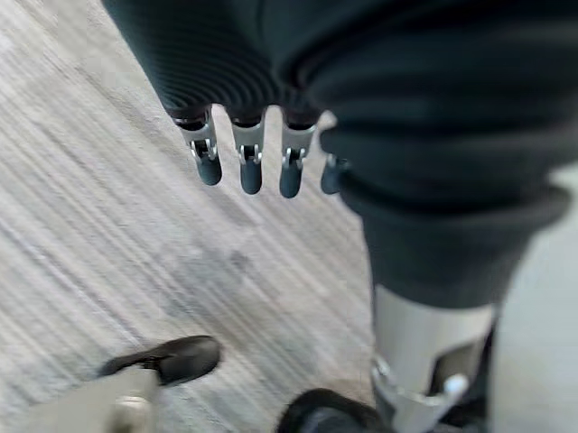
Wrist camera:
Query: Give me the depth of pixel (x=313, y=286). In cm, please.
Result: 48.5 centimetres
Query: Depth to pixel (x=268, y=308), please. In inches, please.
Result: 18.3 inches
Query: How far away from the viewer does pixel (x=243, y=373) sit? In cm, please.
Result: 44.5 centimetres
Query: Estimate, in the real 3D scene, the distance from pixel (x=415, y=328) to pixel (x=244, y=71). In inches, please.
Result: 3.2 inches
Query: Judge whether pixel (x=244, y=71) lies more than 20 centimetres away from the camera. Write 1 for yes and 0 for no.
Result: 0
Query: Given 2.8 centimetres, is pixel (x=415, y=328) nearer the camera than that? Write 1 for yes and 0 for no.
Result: 0
